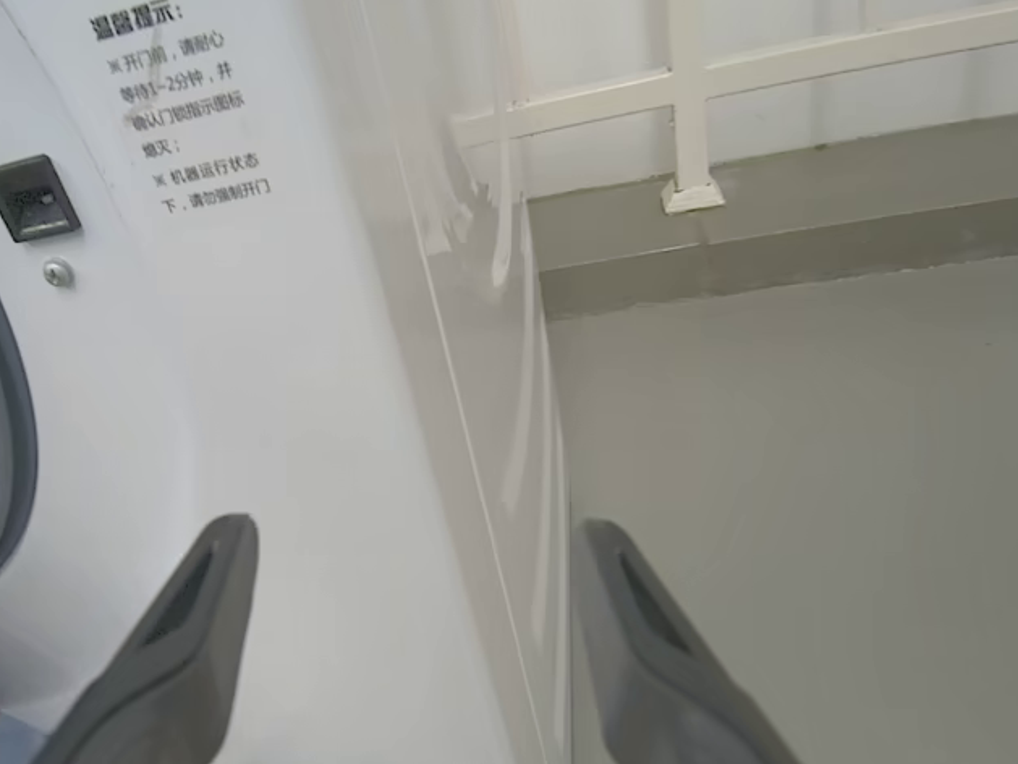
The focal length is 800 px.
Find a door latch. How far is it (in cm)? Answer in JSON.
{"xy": [31, 196], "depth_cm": 19.8}
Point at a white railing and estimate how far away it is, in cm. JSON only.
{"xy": [682, 70], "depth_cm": 73.0}
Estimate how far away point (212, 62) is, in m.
0.152
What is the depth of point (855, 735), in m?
0.441
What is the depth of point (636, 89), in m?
0.746
